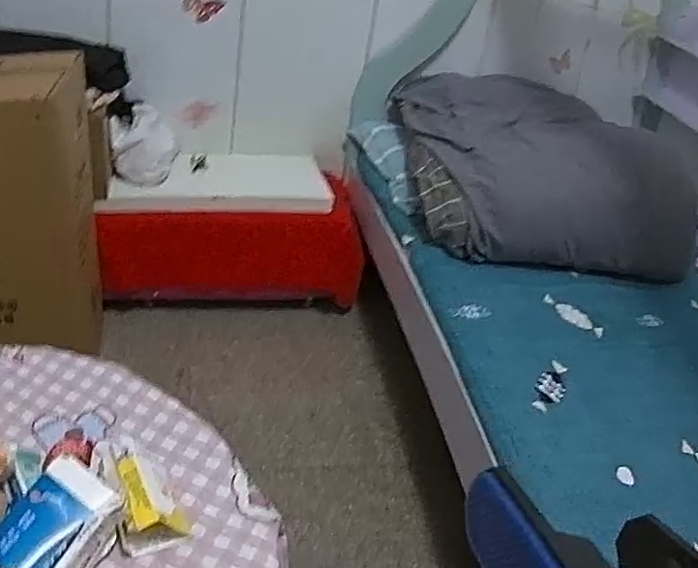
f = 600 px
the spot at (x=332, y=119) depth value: 1.9m
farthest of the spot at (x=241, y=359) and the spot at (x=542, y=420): The spot at (x=241, y=359)
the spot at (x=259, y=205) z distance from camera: 1.7m
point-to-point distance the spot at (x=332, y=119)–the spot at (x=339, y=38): 0.3m
